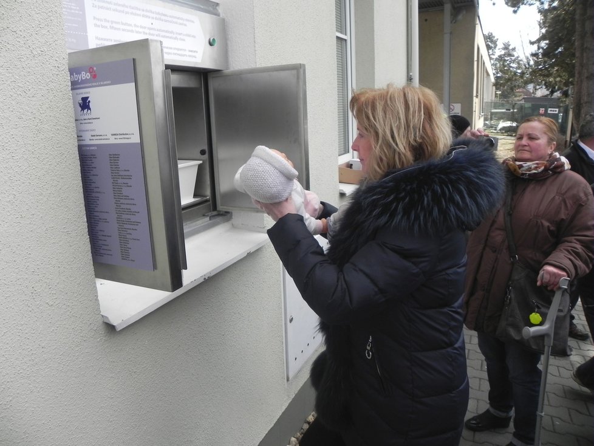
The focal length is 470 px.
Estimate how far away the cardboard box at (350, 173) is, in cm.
419.1
